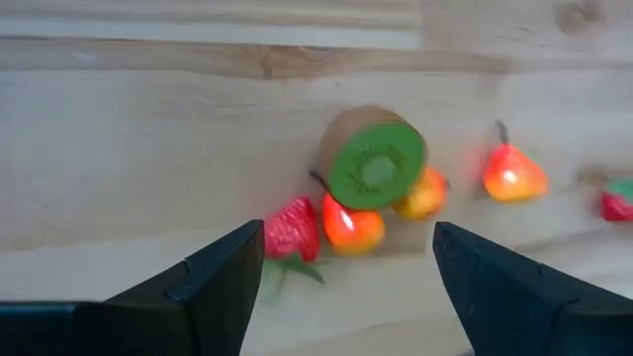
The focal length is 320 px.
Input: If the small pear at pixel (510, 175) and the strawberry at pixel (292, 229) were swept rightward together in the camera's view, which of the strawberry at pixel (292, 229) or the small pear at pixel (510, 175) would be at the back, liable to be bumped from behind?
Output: the strawberry
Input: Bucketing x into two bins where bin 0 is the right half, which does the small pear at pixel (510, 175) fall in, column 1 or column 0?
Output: column 0
